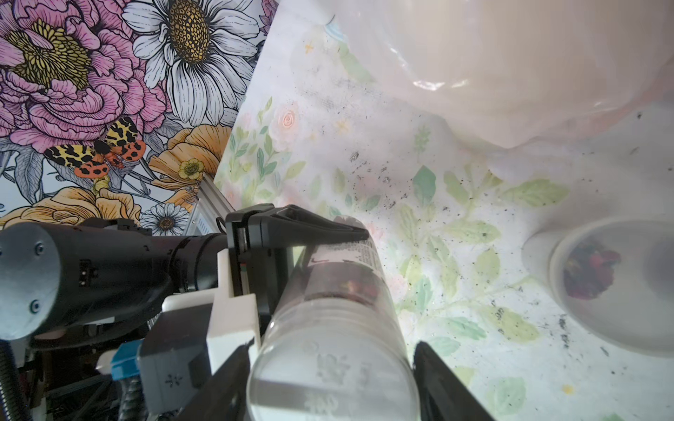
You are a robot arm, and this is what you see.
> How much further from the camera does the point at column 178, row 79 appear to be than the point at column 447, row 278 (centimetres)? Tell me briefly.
About 20.0 centimetres.
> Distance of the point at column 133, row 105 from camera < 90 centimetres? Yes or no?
Yes
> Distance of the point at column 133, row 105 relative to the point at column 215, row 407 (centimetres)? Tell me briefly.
Straight line: 60.6 centimetres.
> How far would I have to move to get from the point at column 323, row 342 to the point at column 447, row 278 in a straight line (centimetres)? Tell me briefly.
Somewhere around 26.9 centimetres.
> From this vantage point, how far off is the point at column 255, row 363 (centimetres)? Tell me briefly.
The depth is 8.2 centimetres.
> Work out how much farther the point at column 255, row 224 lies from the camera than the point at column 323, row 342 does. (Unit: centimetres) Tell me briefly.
The point at column 255, row 224 sits 8.3 centimetres further back.
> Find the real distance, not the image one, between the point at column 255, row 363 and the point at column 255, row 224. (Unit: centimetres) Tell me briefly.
Best guess: 9.5 centimetres.
